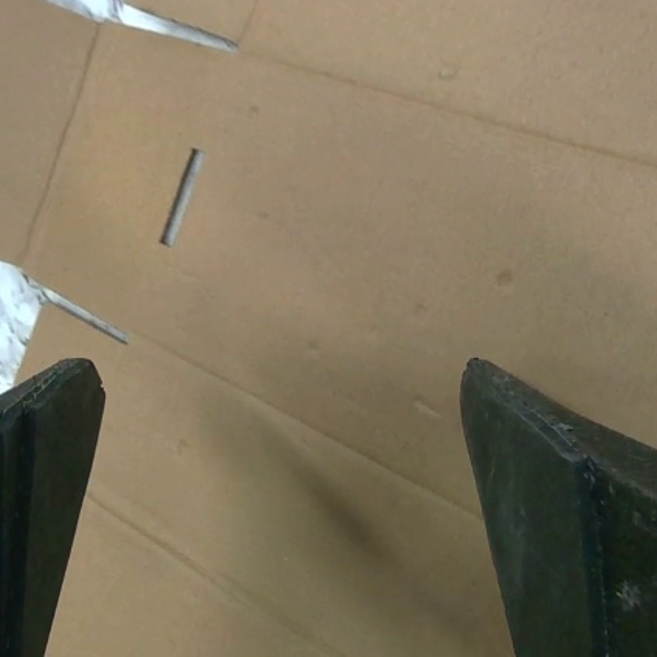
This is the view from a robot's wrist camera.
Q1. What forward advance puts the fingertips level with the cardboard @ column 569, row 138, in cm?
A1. For the fingertips to be even with the cardboard @ column 569, row 138, the arm must advance 4.5 cm.

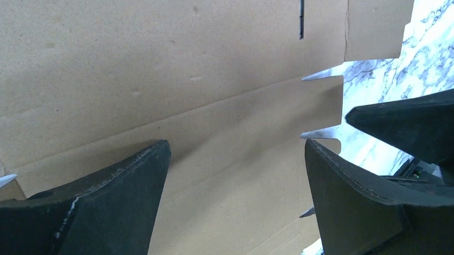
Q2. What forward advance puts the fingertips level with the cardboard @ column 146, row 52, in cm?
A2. For the fingertips to be even with the cardboard @ column 146, row 52, the arm must advance 2.7 cm.

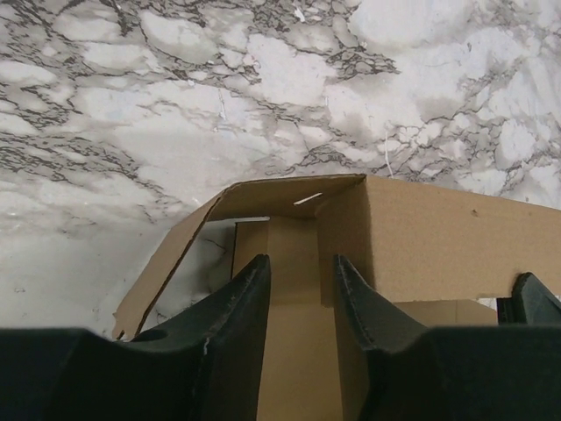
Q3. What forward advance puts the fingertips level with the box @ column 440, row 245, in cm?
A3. For the fingertips to be even with the box @ column 440, row 245, the arm must advance 1.0 cm.

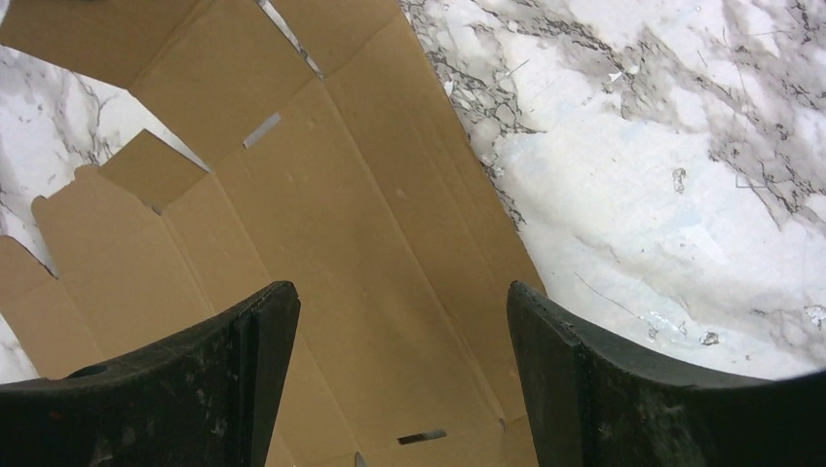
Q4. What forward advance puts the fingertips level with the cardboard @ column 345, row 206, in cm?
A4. For the fingertips to be even with the cardboard @ column 345, row 206, the arm must advance 6.2 cm.

